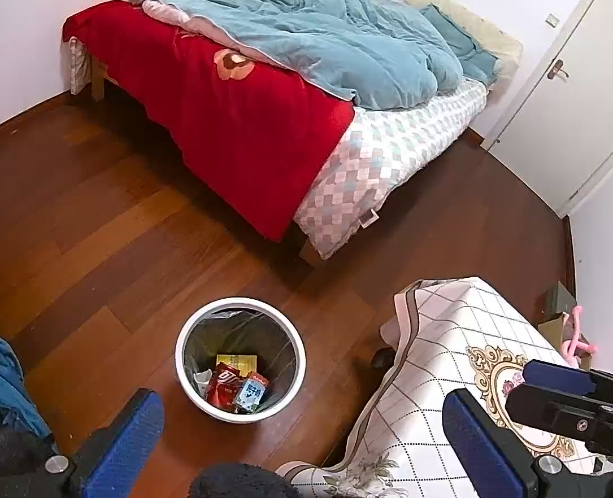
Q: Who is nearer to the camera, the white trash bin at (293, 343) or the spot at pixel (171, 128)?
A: the white trash bin at (293, 343)
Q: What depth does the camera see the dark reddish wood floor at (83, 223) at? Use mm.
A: approximately 956mm
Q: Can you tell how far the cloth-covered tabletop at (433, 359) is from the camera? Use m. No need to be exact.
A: approximately 0.56m
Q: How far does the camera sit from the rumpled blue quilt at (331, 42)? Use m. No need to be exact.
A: approximately 0.85m
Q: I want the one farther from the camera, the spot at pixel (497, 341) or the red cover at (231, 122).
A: the red cover at (231, 122)
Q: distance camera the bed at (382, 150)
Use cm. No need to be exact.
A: approximately 80cm
